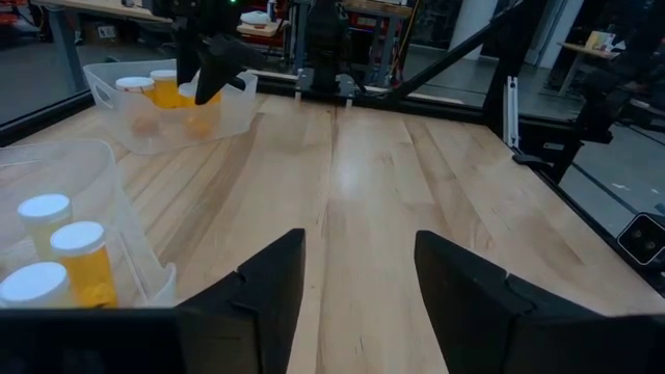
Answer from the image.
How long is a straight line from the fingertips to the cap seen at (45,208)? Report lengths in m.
0.227
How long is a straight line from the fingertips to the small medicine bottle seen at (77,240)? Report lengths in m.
0.192
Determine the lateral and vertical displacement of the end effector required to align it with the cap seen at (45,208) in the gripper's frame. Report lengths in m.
left: 0.200; down: 0.030
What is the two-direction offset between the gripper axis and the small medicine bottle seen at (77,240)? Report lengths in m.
left: 0.168; down: 0.043
